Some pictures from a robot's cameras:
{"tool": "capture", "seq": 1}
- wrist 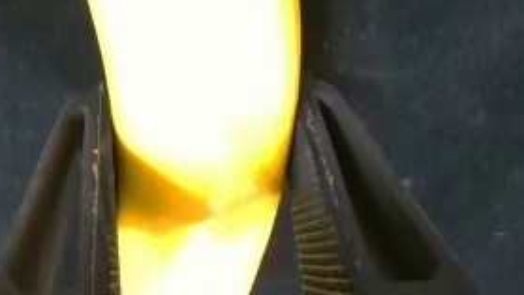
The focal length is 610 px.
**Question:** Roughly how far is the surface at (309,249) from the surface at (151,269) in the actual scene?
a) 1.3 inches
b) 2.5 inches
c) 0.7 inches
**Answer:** a) 1.3 inches

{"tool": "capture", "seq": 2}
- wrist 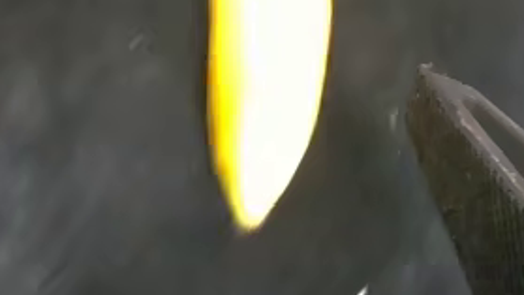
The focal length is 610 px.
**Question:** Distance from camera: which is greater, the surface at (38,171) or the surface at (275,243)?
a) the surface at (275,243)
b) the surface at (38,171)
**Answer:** a) the surface at (275,243)

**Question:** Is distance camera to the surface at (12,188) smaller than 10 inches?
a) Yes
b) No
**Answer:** a) Yes

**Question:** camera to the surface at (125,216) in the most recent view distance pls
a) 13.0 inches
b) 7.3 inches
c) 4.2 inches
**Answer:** b) 7.3 inches

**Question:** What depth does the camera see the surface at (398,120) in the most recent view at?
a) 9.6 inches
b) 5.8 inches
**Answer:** a) 9.6 inches

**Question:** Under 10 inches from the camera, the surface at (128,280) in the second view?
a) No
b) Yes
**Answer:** b) Yes

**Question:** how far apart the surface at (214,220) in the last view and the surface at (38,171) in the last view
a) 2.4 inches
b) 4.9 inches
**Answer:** a) 2.4 inches

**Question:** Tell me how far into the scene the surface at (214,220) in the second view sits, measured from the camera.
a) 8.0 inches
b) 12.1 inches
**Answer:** a) 8.0 inches

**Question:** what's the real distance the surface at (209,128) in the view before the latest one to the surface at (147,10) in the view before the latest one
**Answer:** 0.9 inches

